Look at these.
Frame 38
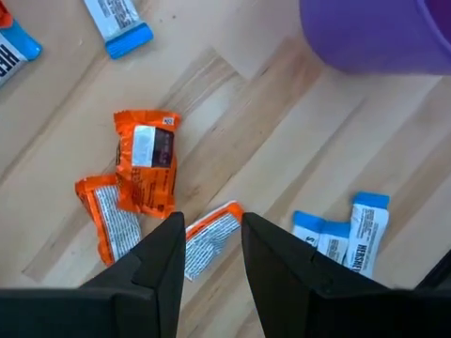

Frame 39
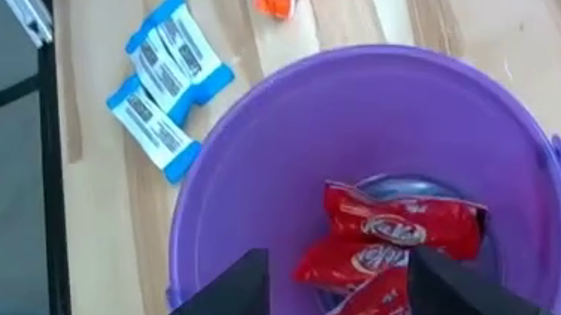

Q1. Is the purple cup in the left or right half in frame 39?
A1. right

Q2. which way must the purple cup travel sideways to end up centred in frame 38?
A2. left

